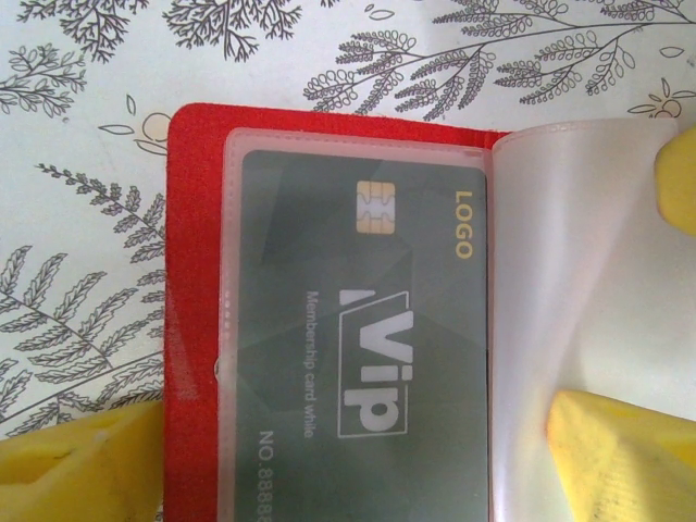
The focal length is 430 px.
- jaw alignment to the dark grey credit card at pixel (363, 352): right: 0.1 centimeters; up: 1.7 centimeters
